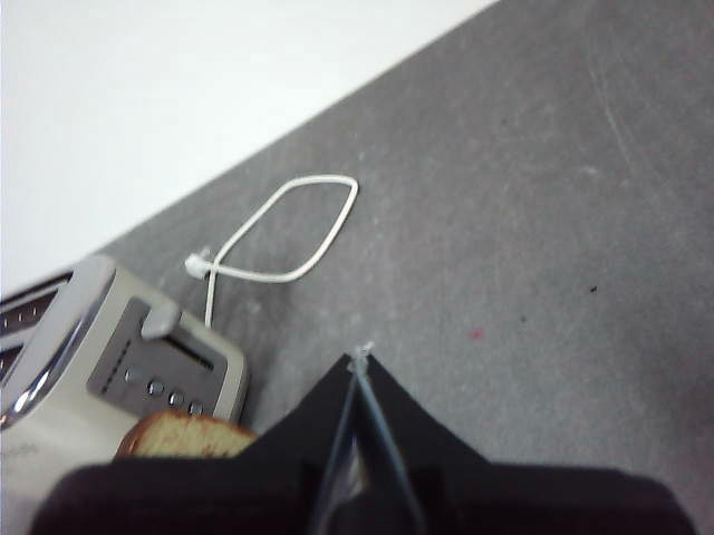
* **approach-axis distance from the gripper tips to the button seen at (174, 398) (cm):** 21.2
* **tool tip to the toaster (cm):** 28.7
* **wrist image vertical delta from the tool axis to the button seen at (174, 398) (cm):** 16.5 down
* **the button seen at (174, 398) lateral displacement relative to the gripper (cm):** 14.7 left
